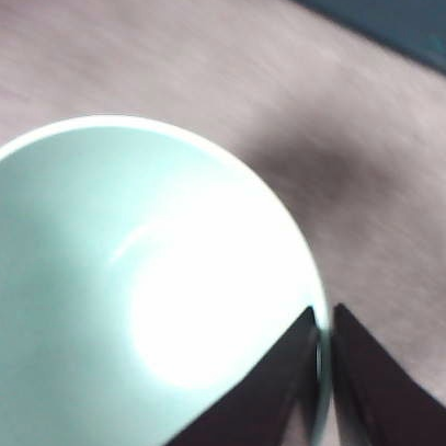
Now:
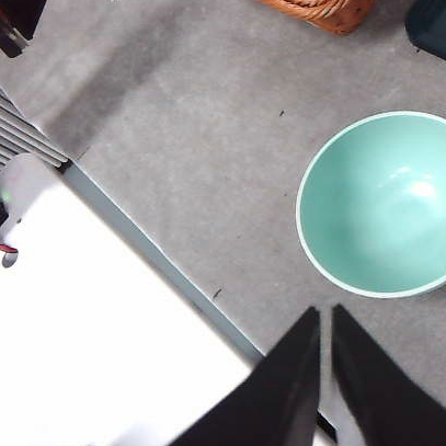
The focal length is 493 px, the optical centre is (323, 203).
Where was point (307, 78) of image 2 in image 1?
[53, 31]
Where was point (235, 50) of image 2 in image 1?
out of view
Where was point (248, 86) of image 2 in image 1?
out of view
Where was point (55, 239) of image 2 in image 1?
out of view
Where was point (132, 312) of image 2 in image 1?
out of view
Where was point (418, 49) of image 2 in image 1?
out of view
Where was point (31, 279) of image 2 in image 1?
out of view
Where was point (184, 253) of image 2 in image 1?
out of view
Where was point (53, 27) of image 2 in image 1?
out of view
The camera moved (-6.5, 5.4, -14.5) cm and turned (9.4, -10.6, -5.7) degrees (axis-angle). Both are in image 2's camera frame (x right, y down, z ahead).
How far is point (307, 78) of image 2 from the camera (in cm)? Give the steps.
Match in image 1: (53, 31)
Lens distortion: small
With the camera's turn undone = (53, 31) rotated by (-9.4, 10.6, 5.7) degrees = (182, 108)
Disparity in x = 182 − 307 = -125 px
Pixels from centre = 182 − 323 = -141 px
Depth = (focal length × move right − pixels from centre × move ahead) ÷ disparity = (493 × (-6.5) − (-141) × (-14.5)) ÷ (-125) = (-3204.5 − 2044.5) ÷ (-125) = -5249 ÷ (-125) = 42.0 cm
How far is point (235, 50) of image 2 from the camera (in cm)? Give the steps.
Match in image 1: out of view, so can't triangulate
Estimated depth ≈ 46.6 cm
